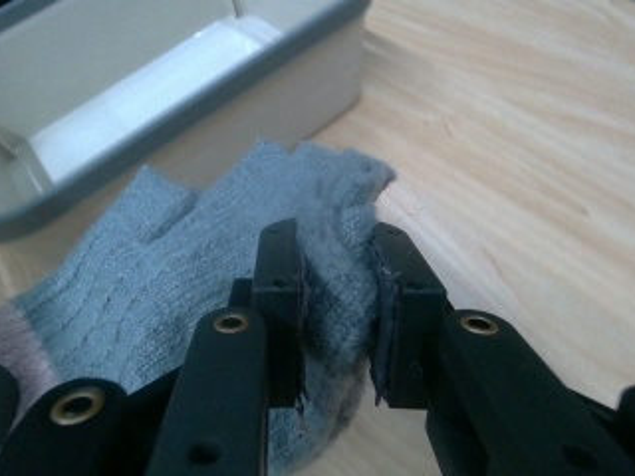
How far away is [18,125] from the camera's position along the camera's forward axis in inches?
12.77

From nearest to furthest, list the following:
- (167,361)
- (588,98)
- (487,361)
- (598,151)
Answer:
(487,361), (167,361), (598,151), (588,98)

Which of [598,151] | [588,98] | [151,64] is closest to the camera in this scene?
[598,151]

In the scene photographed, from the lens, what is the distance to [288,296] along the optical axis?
74mm

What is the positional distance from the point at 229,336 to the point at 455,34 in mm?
350

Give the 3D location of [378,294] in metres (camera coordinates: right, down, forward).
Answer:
(0.012, 0.011, 0.086)

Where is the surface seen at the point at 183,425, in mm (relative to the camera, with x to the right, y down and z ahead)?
(-16, 22, 49)

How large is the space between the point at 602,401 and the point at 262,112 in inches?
8.72

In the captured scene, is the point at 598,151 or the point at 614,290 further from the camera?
the point at 598,151

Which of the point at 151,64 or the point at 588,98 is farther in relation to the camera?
the point at 151,64

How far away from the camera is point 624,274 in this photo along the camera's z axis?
0.756 feet

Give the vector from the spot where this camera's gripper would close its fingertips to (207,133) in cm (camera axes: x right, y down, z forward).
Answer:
(-6.1, -6.3, 11.7)

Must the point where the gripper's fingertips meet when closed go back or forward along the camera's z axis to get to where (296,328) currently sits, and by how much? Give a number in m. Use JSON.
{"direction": "back", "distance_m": 0.038}

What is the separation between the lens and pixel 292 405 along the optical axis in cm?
7.9

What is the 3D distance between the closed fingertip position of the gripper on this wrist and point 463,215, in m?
0.170

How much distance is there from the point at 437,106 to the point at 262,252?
259mm

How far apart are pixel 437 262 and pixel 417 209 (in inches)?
1.47

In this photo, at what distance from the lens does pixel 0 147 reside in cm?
31.5

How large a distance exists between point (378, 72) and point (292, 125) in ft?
0.319

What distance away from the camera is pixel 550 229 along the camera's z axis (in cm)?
24.8

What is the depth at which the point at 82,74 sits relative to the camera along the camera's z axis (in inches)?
13.22

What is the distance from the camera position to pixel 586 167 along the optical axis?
0.876 ft

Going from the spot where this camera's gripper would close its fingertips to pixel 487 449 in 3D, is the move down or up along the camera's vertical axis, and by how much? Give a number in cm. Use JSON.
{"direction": "down", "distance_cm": 2.0}

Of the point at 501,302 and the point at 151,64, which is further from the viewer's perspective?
the point at 151,64

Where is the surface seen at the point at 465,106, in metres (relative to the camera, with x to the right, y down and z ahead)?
(0.101, -0.091, 0.304)

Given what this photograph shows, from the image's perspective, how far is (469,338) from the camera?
69mm

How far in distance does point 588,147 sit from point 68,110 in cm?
38.2
